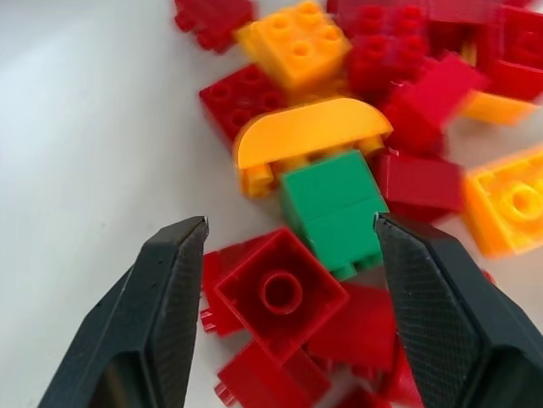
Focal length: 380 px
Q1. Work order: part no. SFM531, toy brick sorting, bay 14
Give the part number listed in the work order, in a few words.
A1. Part number SFM531

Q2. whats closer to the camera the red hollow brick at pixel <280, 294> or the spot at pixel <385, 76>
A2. the red hollow brick at pixel <280, 294>

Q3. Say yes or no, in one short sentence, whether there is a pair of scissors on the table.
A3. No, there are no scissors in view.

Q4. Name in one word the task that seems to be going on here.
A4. Picking

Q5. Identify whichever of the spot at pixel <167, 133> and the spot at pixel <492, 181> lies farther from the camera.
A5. the spot at pixel <167, 133>

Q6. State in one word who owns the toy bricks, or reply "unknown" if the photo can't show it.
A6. Unknown

